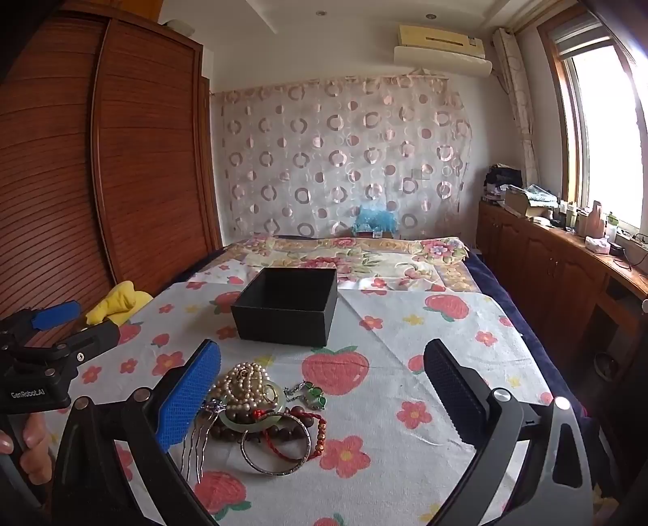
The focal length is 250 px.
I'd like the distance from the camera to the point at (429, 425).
Looking through the camera, the point at (429, 425) is about 19.4cm away.
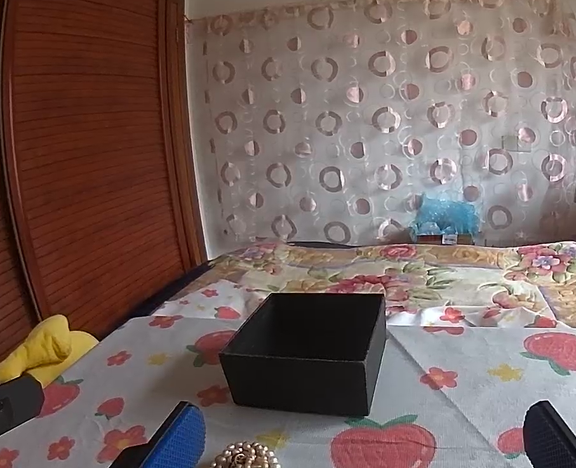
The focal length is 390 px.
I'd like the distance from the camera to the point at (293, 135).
Looking through the camera, the point at (293, 135) is about 224.2cm away.
